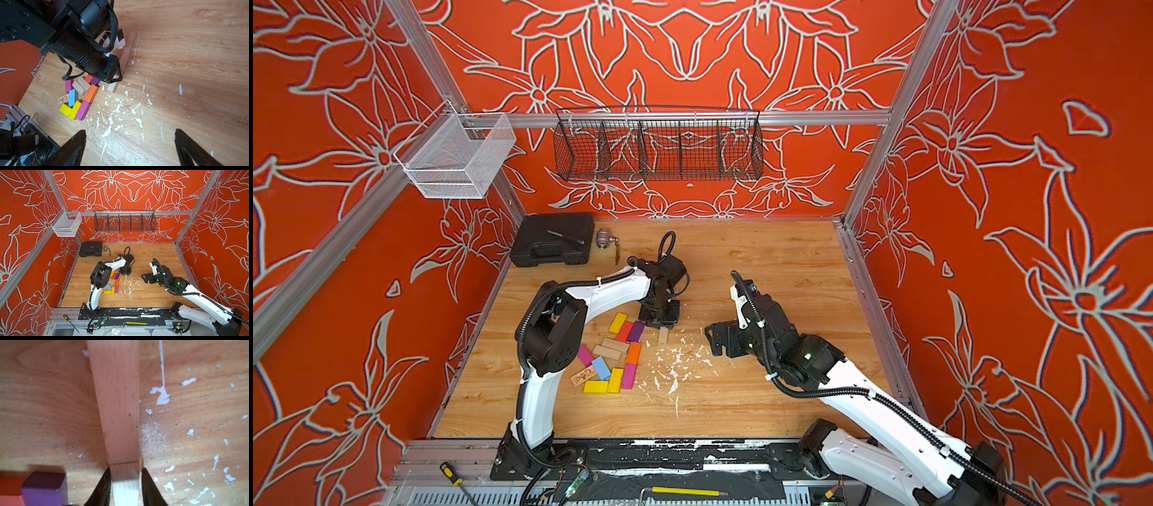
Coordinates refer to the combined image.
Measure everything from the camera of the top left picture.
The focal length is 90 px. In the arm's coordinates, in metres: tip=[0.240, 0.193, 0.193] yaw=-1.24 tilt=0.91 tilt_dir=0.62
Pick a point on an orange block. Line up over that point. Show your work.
Orange block: pixel (91, 93)
Spot straight below the gripper: (154, 127)
Offset right in the picture: about -0.210 m
Offset up in the picture: about 0.102 m
Picture right, in the arm's axes = (cos(yaw), sin(yaw)) = (cos(-1.24), sin(-1.24)) = (0.325, -0.946)
Picture up, in the arm's axes = (-sin(yaw), cos(yaw)) = (0.946, 0.325)
Move = offset right * picture right + offset up * picture up = -0.210 * (0.325, -0.946) + 0.102 * (0.946, 0.325) = (0.028, 0.232) m
New position = tip + move = (0.240, 0.193) + (0.028, 0.232) = (0.268, 0.425) m
Length of the move = sqrt(0.028^2 + 0.232^2) = 0.234 m
Lined up already (within 0.02 m)? 0.234 >= 0.02, so no
